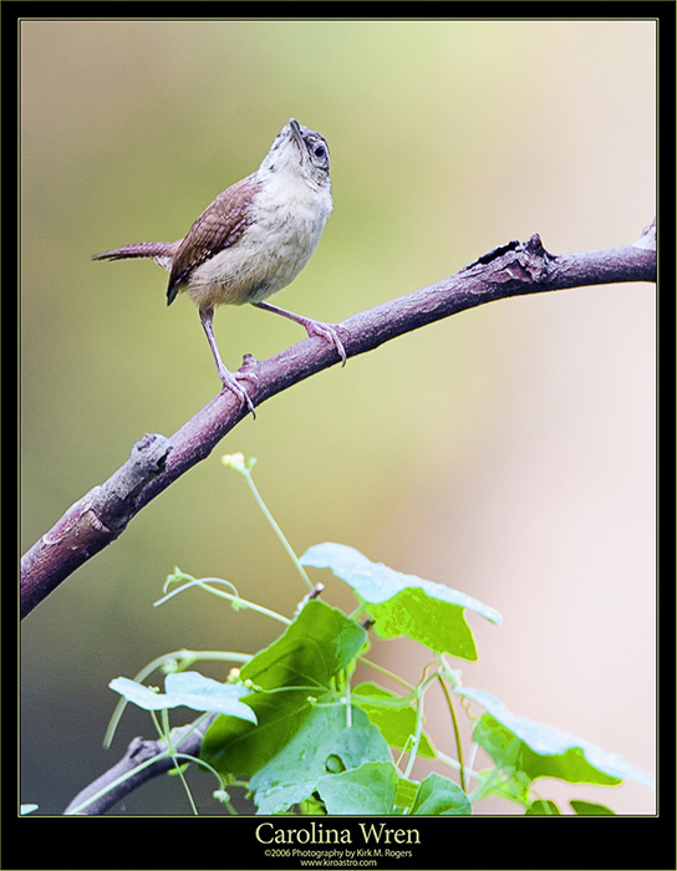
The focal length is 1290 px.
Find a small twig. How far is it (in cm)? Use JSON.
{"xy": [132, 762], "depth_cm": 44.2}
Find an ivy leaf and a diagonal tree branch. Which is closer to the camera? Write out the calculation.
Ivy leaf: pixel (403, 601), depth ≈ 43.6 cm
Diagonal tree branch: pixel (295, 368), depth ≈ 50.1 cm
Comparison: 43.6 < 50.1
Closer to the camera: ivy leaf
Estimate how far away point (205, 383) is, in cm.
65.0
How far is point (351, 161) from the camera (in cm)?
64.8
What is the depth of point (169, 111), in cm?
61.3
